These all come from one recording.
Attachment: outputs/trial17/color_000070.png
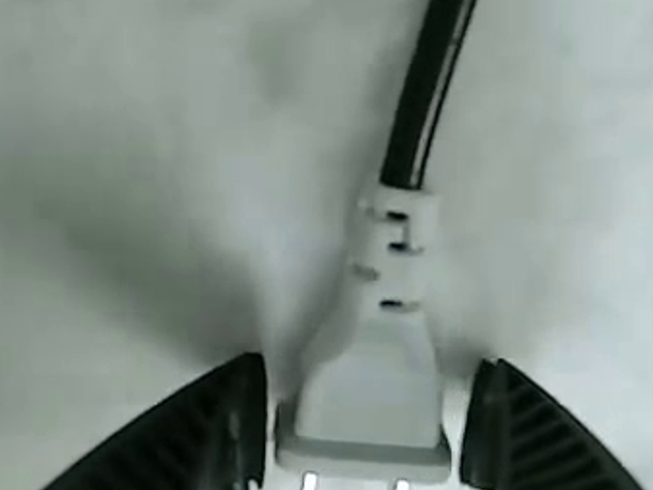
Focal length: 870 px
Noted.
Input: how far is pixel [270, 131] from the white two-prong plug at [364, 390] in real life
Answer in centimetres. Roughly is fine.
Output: 4 cm
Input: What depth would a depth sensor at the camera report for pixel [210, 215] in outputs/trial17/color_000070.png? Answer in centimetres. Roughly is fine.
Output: 12 cm
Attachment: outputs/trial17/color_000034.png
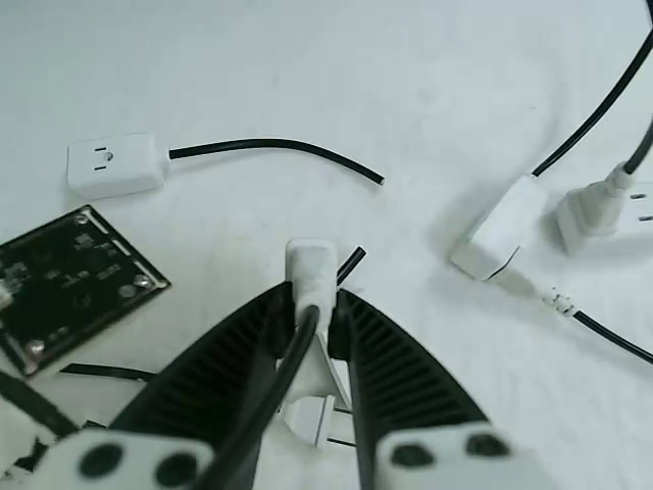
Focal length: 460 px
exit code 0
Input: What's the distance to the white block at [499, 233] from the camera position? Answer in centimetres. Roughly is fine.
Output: 22 cm
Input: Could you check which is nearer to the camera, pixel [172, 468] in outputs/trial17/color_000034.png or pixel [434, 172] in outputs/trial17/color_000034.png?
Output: pixel [172, 468] in outputs/trial17/color_000034.png
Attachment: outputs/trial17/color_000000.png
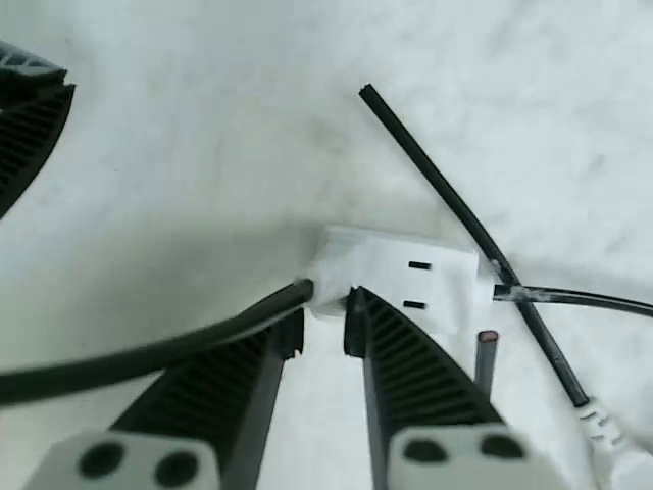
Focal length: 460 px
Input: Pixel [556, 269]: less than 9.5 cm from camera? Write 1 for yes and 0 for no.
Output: 0
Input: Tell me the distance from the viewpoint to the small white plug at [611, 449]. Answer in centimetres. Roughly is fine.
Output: 16 cm
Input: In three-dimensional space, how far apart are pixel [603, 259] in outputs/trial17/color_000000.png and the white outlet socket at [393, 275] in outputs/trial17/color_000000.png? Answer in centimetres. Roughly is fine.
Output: 8 cm
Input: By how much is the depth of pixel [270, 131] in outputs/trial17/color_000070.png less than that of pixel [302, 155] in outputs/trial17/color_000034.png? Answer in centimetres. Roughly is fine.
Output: 17 cm
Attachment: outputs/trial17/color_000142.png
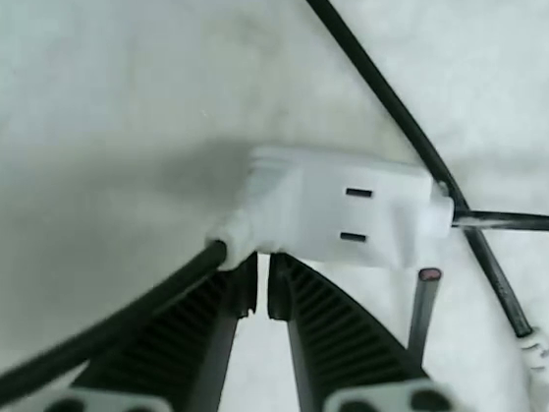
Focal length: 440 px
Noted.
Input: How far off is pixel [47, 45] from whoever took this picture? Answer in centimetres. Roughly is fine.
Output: 13 cm
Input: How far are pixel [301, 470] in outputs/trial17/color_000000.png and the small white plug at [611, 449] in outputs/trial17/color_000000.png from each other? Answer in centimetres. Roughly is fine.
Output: 11 cm
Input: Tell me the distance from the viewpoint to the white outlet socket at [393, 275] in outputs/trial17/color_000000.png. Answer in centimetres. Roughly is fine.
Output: 15 cm
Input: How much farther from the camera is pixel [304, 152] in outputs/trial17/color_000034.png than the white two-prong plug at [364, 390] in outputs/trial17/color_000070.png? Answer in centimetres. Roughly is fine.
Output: 16 cm
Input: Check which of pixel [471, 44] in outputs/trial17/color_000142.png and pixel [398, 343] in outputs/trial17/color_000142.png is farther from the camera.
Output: pixel [471, 44] in outputs/trial17/color_000142.png
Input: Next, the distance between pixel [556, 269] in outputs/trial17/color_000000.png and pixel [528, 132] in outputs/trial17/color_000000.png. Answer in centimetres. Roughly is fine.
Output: 5 cm
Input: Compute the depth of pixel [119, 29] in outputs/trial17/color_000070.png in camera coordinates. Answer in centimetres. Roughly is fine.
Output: 11 cm
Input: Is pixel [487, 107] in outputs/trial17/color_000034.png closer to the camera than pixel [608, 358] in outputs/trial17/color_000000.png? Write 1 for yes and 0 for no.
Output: 0
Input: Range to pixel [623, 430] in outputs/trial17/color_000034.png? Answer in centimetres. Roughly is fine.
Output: 21 cm
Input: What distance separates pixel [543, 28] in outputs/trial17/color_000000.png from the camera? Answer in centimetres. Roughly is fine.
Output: 16 cm
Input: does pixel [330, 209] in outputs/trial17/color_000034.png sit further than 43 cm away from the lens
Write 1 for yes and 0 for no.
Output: 0
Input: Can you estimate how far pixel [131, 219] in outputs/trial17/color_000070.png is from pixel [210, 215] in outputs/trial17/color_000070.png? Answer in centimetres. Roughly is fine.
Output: 1 cm
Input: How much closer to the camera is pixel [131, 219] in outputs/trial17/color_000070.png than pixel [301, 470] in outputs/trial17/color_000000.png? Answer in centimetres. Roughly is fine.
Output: 5 cm
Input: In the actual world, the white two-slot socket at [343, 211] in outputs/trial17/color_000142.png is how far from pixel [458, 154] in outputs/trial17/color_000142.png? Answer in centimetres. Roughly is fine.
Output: 4 cm
